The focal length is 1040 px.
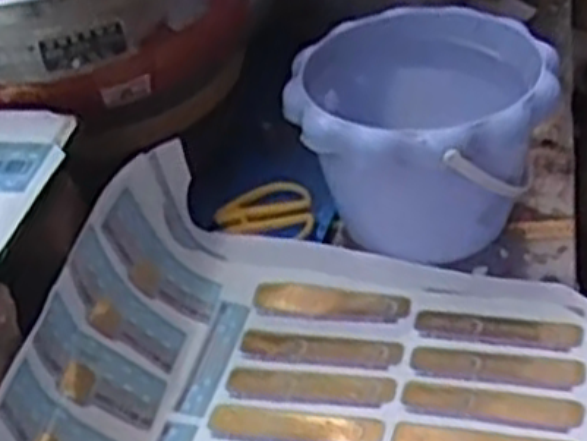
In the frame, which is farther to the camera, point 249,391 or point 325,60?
point 325,60

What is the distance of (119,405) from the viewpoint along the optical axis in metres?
0.554

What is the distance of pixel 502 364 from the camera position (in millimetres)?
564

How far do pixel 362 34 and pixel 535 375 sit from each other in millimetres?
257

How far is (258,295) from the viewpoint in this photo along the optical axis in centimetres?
62.4

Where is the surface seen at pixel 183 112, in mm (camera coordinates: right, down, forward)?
(-68, -67, 649)

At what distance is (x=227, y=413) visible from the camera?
0.562 m

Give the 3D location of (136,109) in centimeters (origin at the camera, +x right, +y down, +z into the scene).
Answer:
(-9.3, -6.6, 62.2)

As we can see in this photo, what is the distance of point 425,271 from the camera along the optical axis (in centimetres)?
62.7

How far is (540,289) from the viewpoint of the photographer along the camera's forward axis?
0.611m

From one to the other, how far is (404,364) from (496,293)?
0.079 m

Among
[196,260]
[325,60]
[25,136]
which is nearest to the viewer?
[25,136]

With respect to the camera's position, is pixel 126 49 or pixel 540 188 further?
pixel 540 188

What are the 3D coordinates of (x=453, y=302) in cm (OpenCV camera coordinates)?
(9.4, 4.9, 60.8)

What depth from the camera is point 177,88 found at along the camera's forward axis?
62.4 centimetres

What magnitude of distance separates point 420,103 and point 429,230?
5.23 inches

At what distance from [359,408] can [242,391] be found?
67 mm

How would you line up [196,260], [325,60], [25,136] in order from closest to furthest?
[25,136]
[196,260]
[325,60]

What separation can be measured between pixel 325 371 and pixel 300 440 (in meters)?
0.050

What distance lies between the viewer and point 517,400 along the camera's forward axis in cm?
54.3

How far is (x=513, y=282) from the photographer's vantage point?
61.8 centimetres

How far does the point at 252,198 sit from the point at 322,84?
11.1 cm
